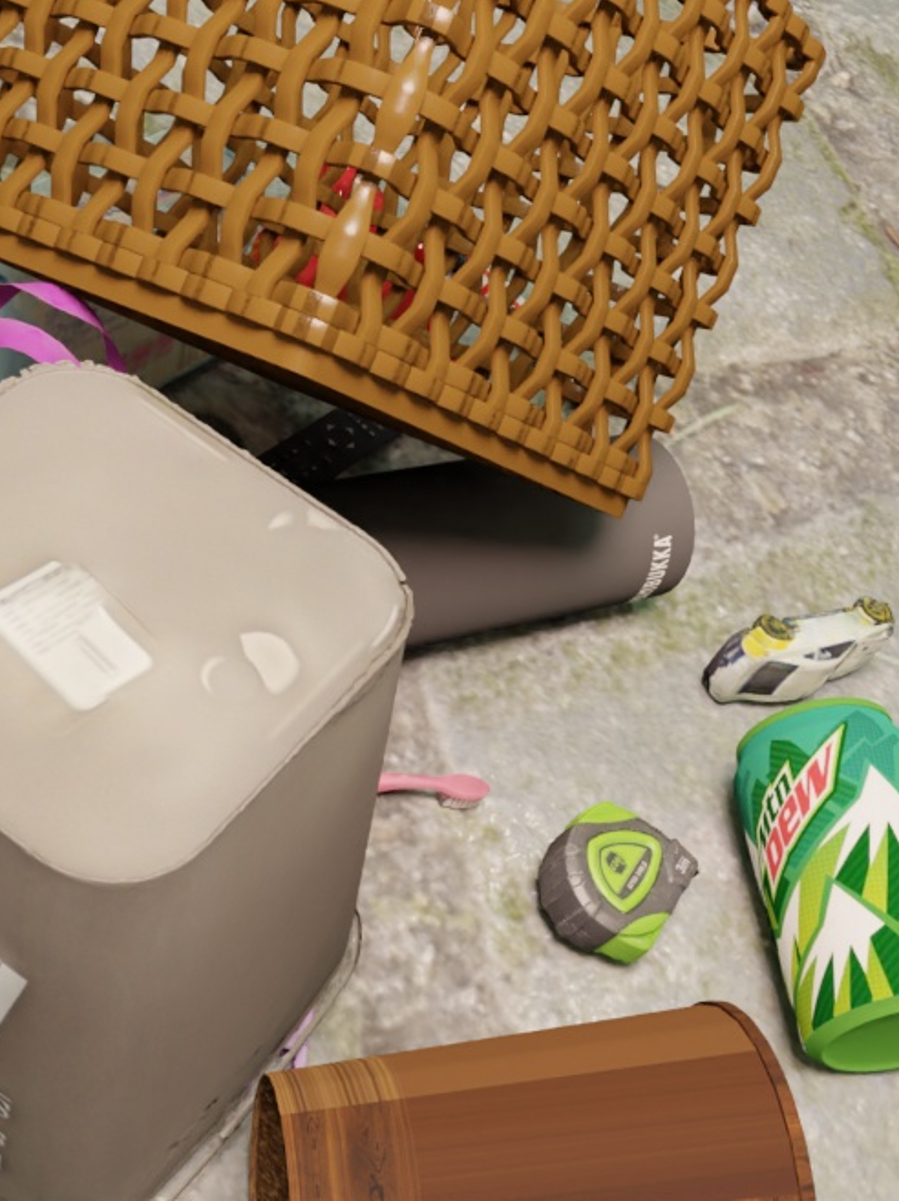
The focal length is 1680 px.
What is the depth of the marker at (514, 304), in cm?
94.1
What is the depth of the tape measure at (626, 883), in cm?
72.1
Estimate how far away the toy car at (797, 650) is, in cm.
82.8
